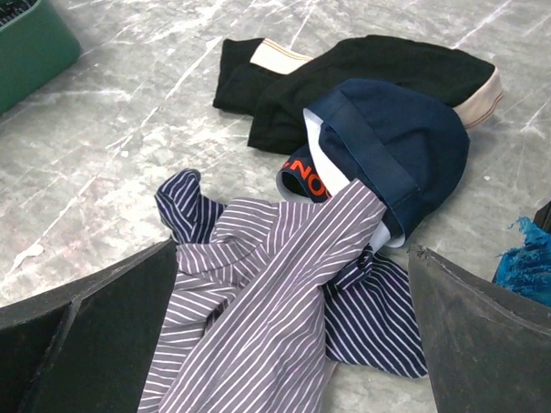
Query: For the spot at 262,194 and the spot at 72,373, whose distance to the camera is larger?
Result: The spot at 262,194.
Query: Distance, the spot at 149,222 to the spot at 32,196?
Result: About 131 millimeters.
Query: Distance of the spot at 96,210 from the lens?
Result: About 407 millimeters.
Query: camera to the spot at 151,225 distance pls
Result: About 395 millimeters.
